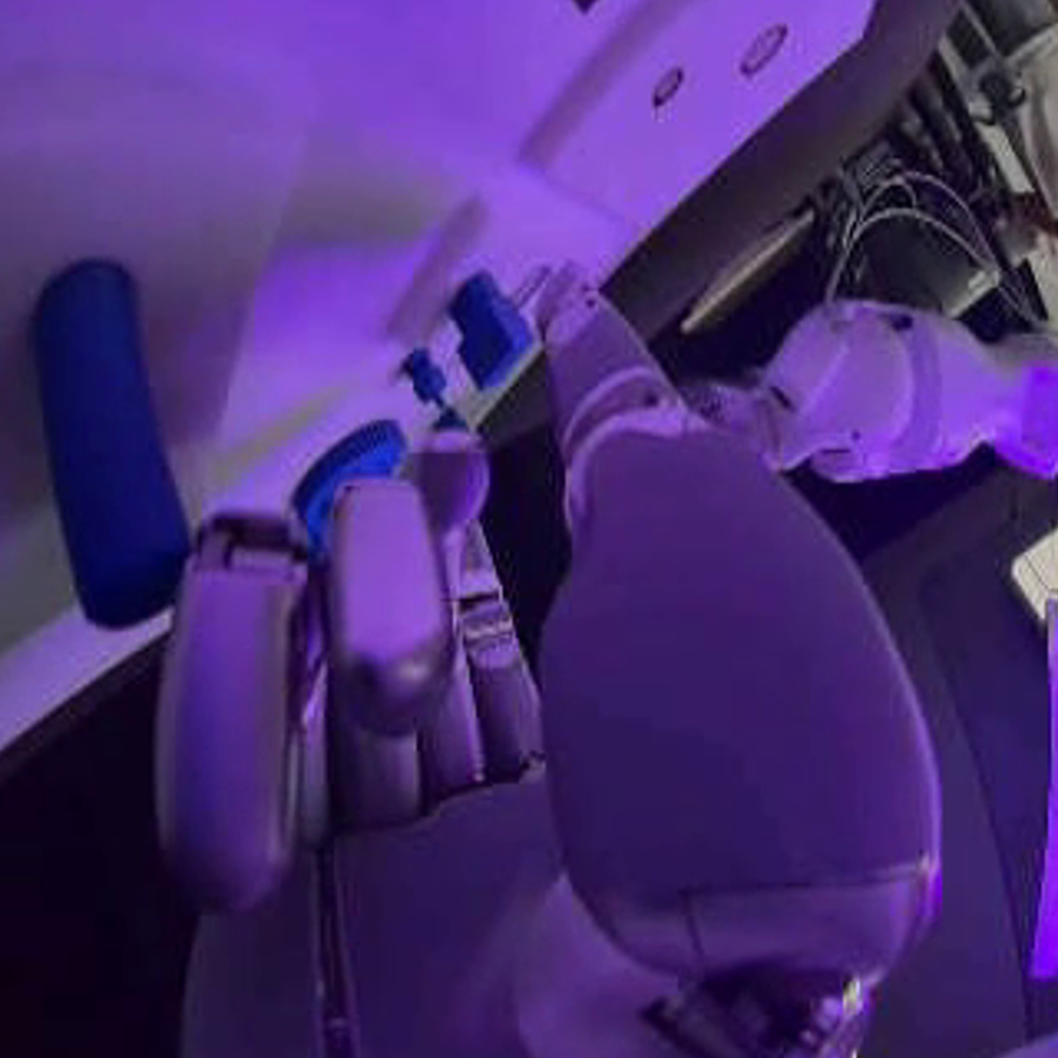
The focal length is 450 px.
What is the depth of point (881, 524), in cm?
240.3
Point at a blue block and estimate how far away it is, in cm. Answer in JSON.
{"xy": [497, 335], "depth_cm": 13.5}
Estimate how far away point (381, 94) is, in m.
0.07
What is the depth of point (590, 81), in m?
0.10
